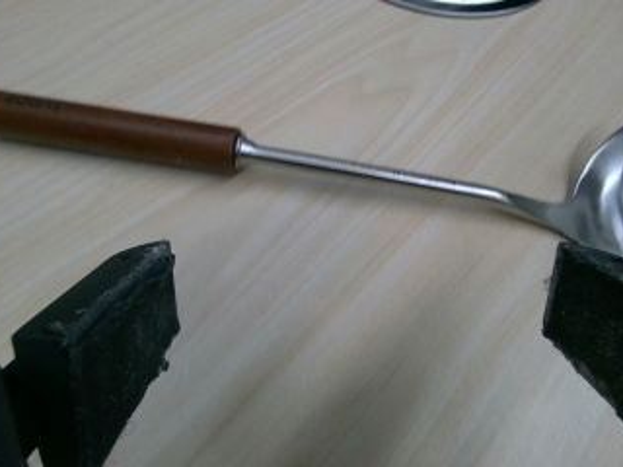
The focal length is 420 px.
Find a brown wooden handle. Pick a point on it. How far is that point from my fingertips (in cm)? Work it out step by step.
Where the fingertips would meet: pixel (359, 261), depth ≈ 11.4 cm
Brown wooden handle: pixel (18, 117), depth ≈ 16.0 cm
Forward = object depth − fingertip depth = 16.0 − 11.4 = 4.6 cm
Right of the fingertips ≈ -12.6 cm
Down from the fingertips ≈ -5.2 cm
Total distance = √(forward² + right² + down²) = √(4.6² + (-12.6)² + (-5.2)²) = 14.4 cm
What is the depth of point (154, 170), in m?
0.169
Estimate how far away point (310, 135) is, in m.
0.182
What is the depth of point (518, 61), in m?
0.214
